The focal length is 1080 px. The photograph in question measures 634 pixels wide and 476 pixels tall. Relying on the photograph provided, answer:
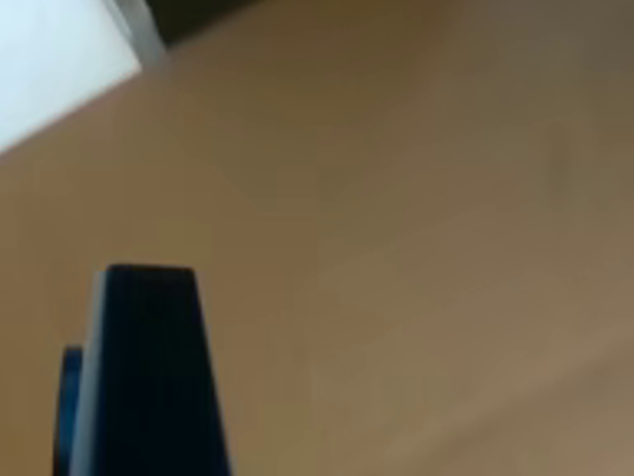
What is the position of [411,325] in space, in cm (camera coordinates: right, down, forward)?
(7.5, 7.6, 93.7)

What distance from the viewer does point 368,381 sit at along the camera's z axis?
93.6 cm

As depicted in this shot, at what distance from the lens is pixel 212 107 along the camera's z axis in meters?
0.94

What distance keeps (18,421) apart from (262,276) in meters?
0.26

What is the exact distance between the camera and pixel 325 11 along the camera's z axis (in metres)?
0.94

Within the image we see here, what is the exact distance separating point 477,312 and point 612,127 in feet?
0.60

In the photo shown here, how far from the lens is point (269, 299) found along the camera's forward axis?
93.9 cm

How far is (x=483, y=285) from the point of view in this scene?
0.94 meters

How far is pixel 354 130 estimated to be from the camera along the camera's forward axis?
3.091ft

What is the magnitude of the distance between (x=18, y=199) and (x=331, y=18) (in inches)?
12.37

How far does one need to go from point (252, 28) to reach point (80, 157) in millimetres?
185

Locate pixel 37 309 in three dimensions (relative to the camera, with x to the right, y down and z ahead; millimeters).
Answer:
(-252, 63, 943)

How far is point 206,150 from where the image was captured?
3.094 ft

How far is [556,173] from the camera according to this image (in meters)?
0.94

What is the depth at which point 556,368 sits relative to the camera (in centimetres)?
93.4

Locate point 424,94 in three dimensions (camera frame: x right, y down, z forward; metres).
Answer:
(0.083, -0.117, 0.941)

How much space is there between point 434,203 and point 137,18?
0.29m
